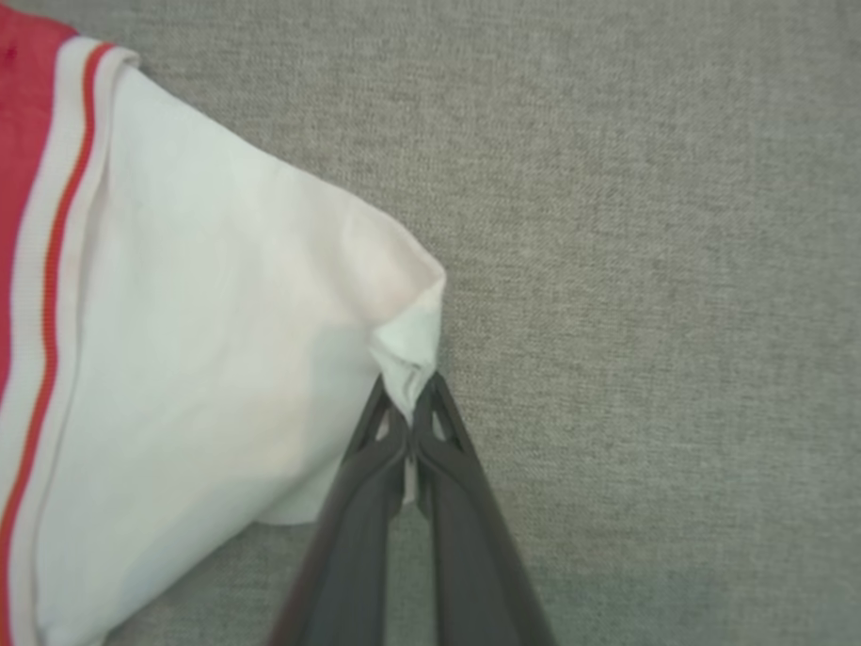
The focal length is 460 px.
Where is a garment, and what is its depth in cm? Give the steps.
Location: (106, 309)
Opposite edges: (118, 47), (118, 622)
Size in the image = 622 − 47 = 575 px
Real size ≈ 14.1 cm
Depth = focal length × real size / size in the image = 460 × 14.1 / 575 = 11.3 cm
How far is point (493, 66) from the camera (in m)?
0.122
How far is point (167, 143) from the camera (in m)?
0.112
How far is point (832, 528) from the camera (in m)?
0.119
